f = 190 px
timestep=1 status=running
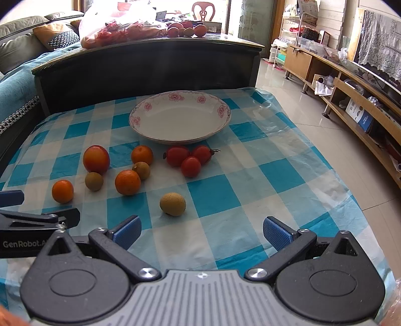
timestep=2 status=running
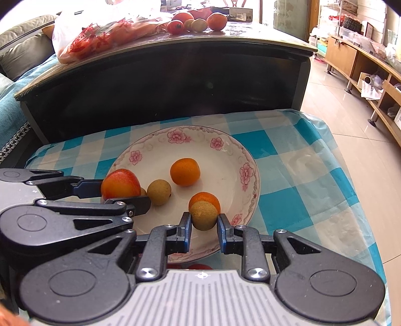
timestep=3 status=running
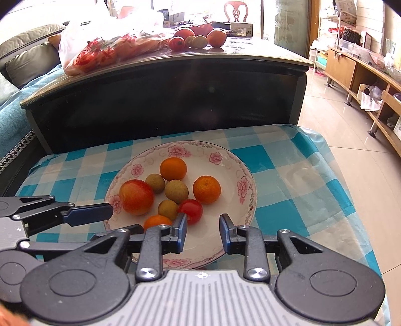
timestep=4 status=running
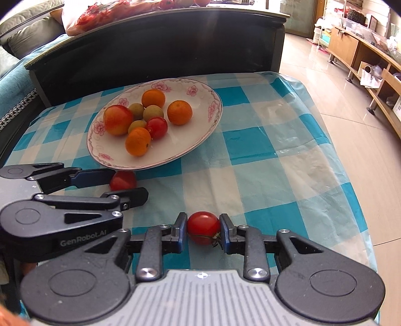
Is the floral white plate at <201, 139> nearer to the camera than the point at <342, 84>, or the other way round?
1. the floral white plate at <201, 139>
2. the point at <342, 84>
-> 1.
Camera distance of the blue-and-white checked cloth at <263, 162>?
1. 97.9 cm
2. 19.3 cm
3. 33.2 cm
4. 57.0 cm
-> 2.
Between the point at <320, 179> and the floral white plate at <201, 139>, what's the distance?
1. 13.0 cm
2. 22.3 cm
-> 1.
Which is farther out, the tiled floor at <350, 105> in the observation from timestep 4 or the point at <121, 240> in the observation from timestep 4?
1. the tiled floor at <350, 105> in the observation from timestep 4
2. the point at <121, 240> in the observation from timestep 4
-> 1.
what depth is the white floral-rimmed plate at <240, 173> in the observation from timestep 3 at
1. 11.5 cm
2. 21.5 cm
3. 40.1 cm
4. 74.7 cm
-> 2.
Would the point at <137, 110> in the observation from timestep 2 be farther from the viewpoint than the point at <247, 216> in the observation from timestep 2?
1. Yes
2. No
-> 1.
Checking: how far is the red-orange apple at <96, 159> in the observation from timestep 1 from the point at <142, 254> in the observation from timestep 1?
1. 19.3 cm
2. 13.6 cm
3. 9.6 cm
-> 2.
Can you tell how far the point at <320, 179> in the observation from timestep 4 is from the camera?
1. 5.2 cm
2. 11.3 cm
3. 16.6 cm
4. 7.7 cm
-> 3.
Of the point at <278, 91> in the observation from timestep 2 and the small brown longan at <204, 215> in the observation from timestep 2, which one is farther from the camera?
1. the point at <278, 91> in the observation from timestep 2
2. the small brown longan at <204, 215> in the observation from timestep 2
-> 1.
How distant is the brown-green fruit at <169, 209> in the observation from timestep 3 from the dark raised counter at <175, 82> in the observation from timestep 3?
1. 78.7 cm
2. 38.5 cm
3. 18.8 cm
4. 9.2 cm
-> 3.
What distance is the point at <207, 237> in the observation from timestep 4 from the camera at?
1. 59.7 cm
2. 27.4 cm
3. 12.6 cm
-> 3.
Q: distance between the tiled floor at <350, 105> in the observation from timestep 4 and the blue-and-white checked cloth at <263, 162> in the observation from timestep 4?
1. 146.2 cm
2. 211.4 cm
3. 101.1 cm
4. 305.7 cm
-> 3.
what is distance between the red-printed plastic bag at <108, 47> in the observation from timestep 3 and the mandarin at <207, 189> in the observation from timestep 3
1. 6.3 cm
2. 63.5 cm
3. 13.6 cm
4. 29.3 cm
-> 4.
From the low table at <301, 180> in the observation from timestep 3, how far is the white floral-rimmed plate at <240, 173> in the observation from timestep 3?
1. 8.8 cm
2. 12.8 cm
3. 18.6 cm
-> 1.
